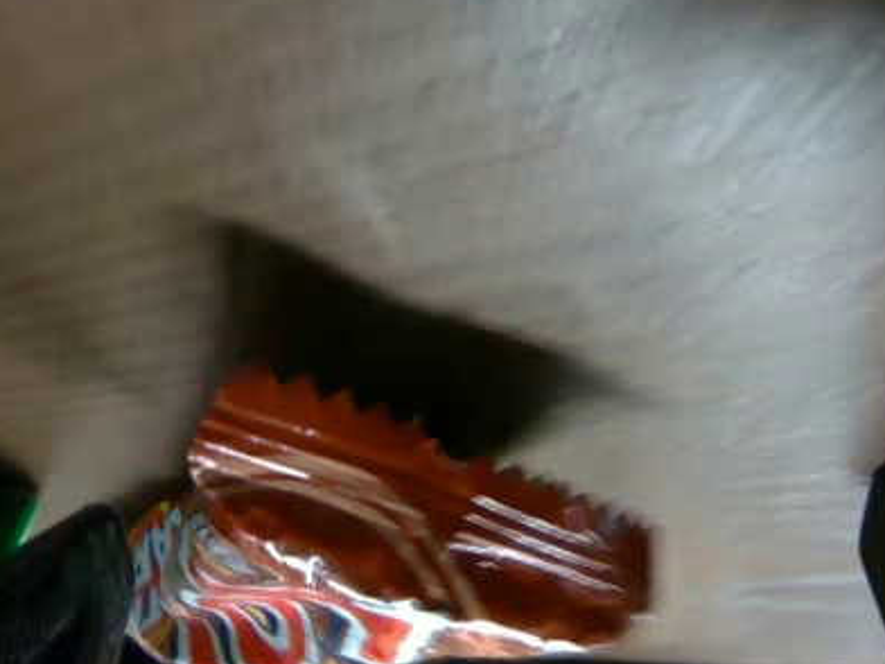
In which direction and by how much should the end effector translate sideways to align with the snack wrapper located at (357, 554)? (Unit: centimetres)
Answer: left 1.3
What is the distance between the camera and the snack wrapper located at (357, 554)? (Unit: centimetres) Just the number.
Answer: 8.3
